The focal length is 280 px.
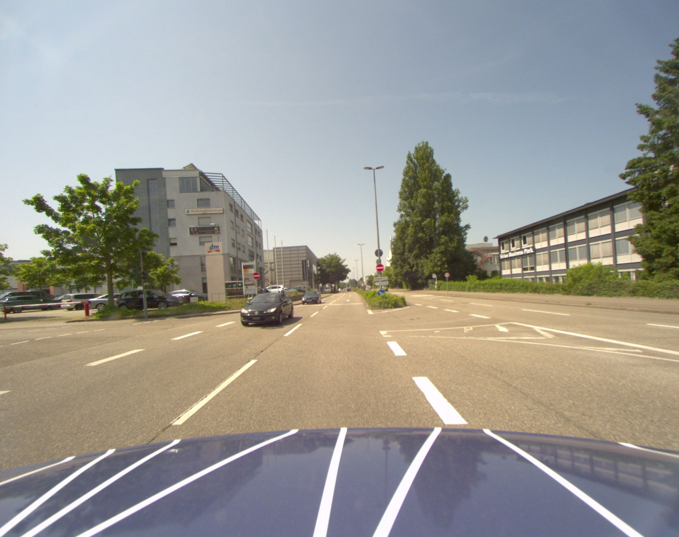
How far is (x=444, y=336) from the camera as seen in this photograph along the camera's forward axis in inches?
342

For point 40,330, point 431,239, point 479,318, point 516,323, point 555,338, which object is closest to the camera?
point 555,338

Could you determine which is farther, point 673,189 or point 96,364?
point 673,189

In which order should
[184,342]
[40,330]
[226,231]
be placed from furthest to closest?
[226,231] > [40,330] > [184,342]

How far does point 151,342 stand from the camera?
30.2 ft

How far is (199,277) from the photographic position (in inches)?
1667

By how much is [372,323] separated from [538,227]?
4296 cm

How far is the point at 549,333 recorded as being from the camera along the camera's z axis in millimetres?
8620

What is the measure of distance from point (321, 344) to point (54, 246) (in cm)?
1851

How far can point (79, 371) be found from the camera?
237 inches

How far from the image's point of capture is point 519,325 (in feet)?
33.9

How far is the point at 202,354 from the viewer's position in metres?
7.12

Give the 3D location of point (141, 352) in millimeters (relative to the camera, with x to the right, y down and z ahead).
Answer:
(-5487, 2339, 7632)

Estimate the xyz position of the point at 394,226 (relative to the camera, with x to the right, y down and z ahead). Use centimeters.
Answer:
(1241, -933, 6339)

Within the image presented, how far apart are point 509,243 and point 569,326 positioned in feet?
154

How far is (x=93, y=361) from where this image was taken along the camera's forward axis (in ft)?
22.3

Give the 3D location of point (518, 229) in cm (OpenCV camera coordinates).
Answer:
(3090, -662, 4805)

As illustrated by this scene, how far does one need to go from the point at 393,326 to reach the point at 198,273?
128 ft

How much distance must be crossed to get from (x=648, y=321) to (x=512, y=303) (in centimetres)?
1039

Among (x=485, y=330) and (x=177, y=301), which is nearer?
(x=485, y=330)

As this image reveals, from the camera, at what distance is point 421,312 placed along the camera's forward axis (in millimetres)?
16469

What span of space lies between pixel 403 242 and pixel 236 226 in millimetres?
34274

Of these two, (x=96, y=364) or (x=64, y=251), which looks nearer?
(x=96, y=364)
